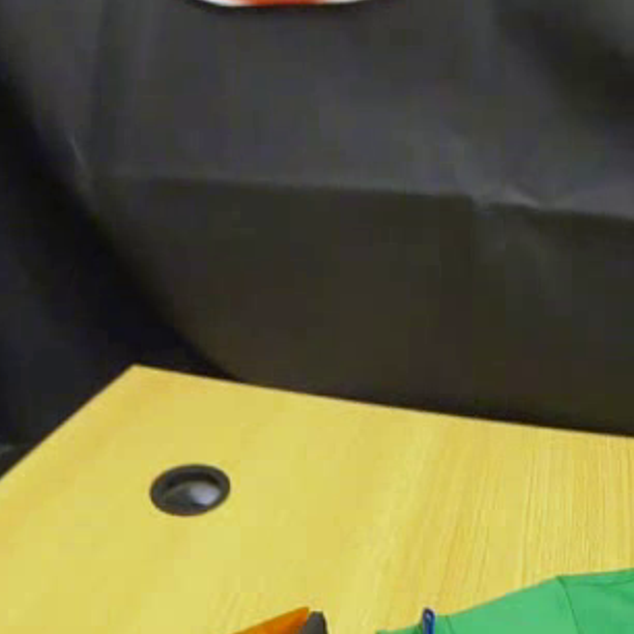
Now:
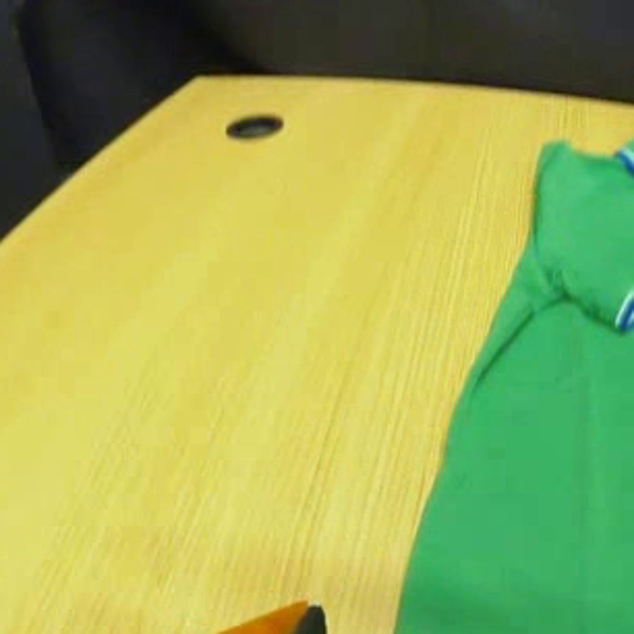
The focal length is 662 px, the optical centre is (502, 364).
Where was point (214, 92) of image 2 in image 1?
[155, 393]
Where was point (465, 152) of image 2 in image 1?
[493, 556]
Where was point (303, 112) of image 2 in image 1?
[255, 457]
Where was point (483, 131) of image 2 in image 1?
[516, 513]
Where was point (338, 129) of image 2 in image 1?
[301, 502]
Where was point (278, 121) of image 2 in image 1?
[229, 479]
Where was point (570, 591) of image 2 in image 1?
out of view
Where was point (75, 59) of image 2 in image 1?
out of view
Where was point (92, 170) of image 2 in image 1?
out of view
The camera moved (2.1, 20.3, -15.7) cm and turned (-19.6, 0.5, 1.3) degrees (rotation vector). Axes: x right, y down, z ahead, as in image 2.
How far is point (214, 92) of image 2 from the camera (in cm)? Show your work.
Match in image 1: (155, 393)
Lens distortion: too large to triangulate
Depth by eye ~ 61.8 cm
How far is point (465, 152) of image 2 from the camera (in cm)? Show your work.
Match in image 1: (493, 556)
Lens distortion: too large to triangulate
Depth by eye ~ 52.4 cm
